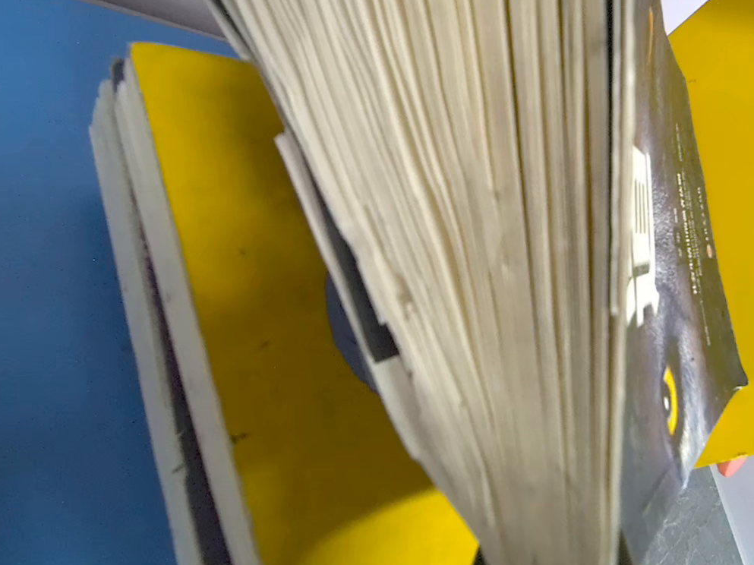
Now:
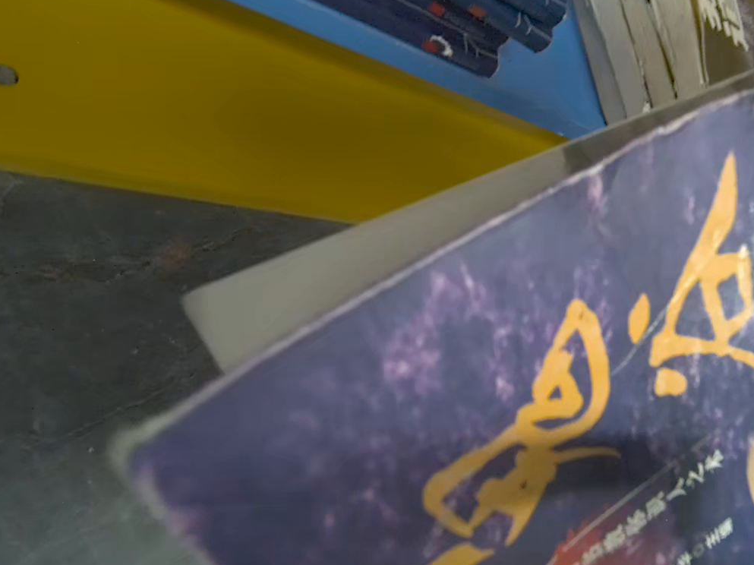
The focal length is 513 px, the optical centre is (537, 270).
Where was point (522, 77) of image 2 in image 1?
out of view
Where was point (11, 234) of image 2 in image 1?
out of view
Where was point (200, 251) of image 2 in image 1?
out of view
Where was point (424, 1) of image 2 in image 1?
out of view
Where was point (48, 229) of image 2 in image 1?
out of view
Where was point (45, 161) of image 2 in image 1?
out of view
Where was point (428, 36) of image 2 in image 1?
out of view
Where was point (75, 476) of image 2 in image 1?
out of view
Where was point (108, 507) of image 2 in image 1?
out of view
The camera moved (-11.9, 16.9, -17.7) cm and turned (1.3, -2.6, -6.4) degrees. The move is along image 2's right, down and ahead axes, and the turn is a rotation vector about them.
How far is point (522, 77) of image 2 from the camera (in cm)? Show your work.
Same point in image 1: out of view, so can't triangulate
Depth by eye ~ 25.3 cm
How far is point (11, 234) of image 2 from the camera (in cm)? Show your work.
Same point in image 1: out of view, so can't triangulate
Depth by eye ~ 21.0 cm
